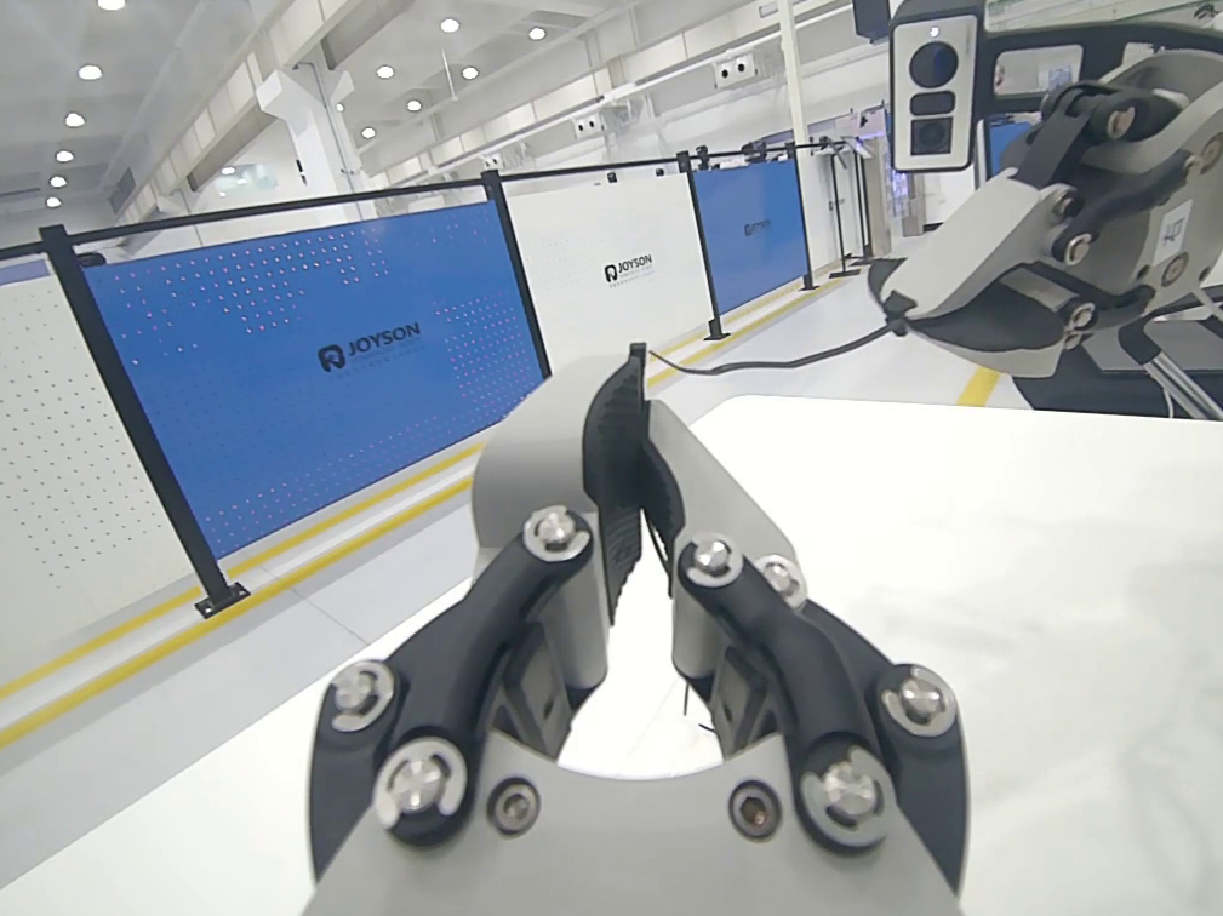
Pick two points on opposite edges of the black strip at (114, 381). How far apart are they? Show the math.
Physical size: about 119.8 cm
Endpoints: (40, 230), (226, 608)
Size in the image = sqrt((226 - 40)^2 + (608 - 230)^2) = 421 px
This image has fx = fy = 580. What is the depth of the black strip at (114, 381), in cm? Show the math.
Depth = focal length * physical size / size in the image = 580 * 119.8 / 421 = 165.0 cm
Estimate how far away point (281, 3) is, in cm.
427.2
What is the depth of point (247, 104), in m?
5.11
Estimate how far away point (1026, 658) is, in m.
0.31
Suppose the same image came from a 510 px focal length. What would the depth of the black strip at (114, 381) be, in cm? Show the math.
Depth = focal length * physical size / size in the image = 510 * 119.8 / 421 = 145.1 cm
